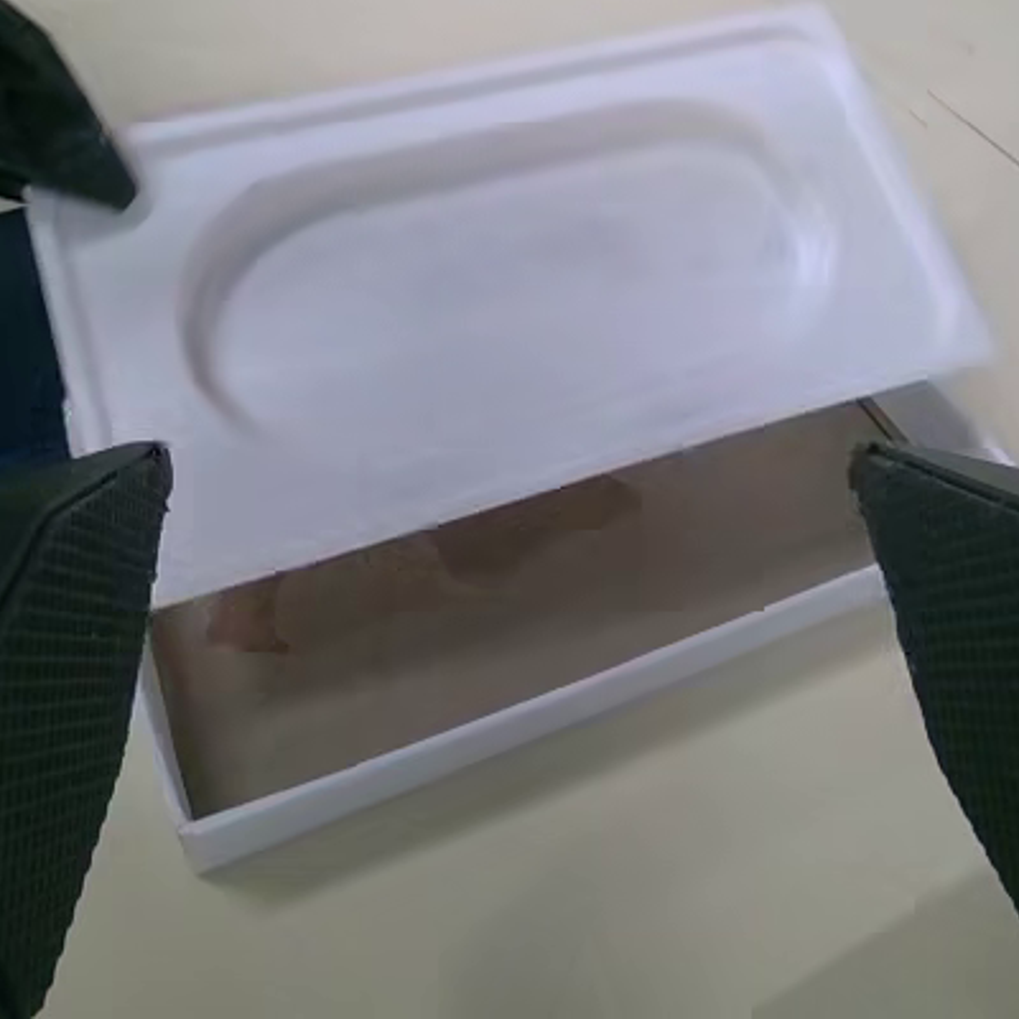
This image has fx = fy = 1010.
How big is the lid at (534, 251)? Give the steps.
Real size ≈ 16.5 cm
Endpoints: (66, 393), (890, 145)
Size in the image = sqrt((890 - 66)^2 + (393 - 145)^2) = 861 px
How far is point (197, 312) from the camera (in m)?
0.170
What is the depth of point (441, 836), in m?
0.158
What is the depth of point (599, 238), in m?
0.184
